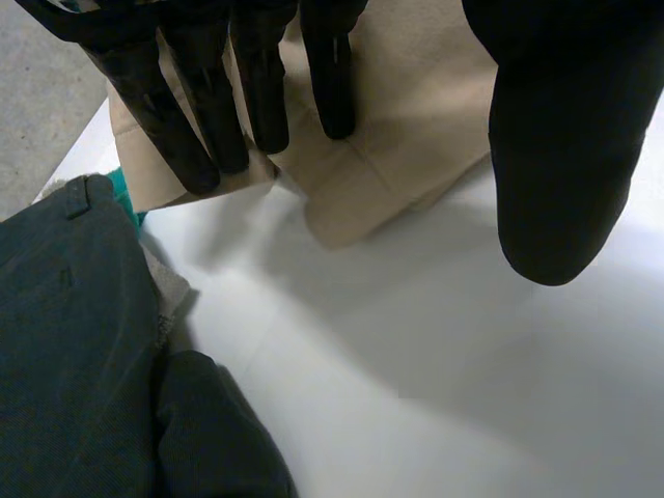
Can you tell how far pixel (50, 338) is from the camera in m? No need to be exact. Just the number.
0.18
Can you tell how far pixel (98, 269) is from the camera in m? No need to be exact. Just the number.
0.19
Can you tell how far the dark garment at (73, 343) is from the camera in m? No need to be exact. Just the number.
0.17
